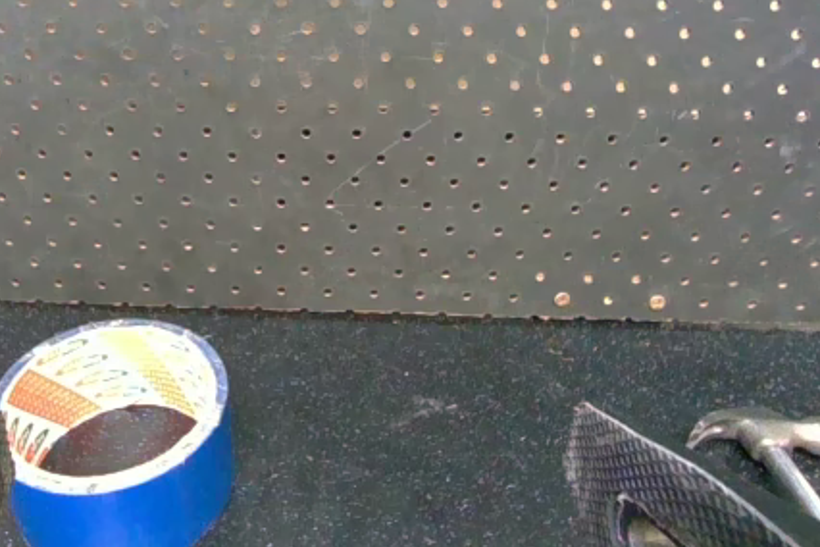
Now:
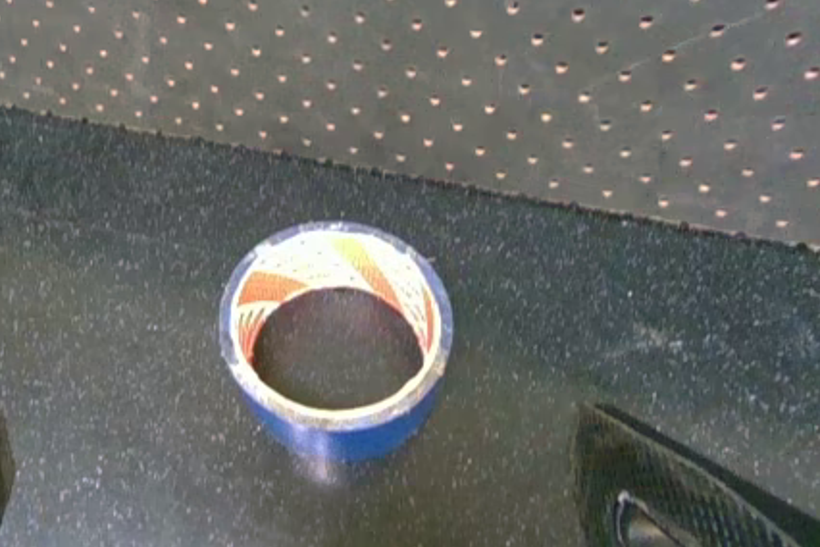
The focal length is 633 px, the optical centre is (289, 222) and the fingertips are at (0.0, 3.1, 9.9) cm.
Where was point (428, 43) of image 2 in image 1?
[195, 172]
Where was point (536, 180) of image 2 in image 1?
[312, 292]
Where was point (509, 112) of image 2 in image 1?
[274, 228]
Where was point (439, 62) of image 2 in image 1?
[208, 189]
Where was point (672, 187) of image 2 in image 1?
[422, 279]
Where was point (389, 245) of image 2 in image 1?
[168, 331]
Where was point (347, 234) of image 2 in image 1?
[127, 328]
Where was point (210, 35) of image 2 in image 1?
[4, 188]
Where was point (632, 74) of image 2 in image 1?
[359, 179]
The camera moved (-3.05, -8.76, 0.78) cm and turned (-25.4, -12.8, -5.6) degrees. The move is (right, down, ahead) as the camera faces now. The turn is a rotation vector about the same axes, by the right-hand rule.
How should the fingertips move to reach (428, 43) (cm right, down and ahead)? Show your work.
Match in image 1: (195, 172)
Lens distortion: small
With the camera's turn undone = (195, 172) rotated by (25.4, 12.8, 5.6) degrees = (358, -145)
Shift in y = -145 - 43 = -188 px
Pixels from centre = -145 - 222 = -367 px
Depth = (focal length * move down - pixels from centre * move ahead) / shift = (633 * (-8.76) - (-367) * 0.78) / (-188) = (-5545.08 - (-286.26)) / (-188) = -5258.82 / (-188) = 28.0 cm
Right of the camera = (x - centre x) * depth / focal length = (428 - 289) * 28.0 / 633 = 6.1 cm
Down from the camera = (y - centre y) * depth / focal length = (43 - 222) * 28.0 / 633 = -7.9 cm
Offset = (right, down, depth) - fingertips = (6.1, -7.9, 28.0) - (0.0, 3.1, 9.9) = (6.1, -11.0, 18.1) cm
Between the fingers? no
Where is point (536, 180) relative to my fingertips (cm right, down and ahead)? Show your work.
Match in image 1: (312, 292)
Lens distortion: small
With the camera's turn undone = (312, 292) rotated by (25.4, 12.8, 5.6) degrees = (472, 9)
Shift in y = 9 - 180 = -171 px
Pixels from centre = 9 - 222 = -213 px
Depth = (focal length * move down - pixels from centre * move ahead) / shift = (633 * (-8.76) - (-213) * 0.78) / (-171) = (-5545.08 - (-166.14)) / (-171) = -5378.94 / (-171) = 31.5 cm
Right of the camera = (x - centre x) * depth / focal length = (536 - 289) * 31.5 / 633 = 12.3 cm
Down from the camera = (y - centre y) * depth / focal length = (180 - 222) * 31.5 / 633 = -2.1 cm
Offset = (right, down, depth) - fingertips = (12.3, -2.1, 31.5) - (0.0, 3.1, 9.9) = (12.3, -5.2, 21.6) cm
Between the fingers? no
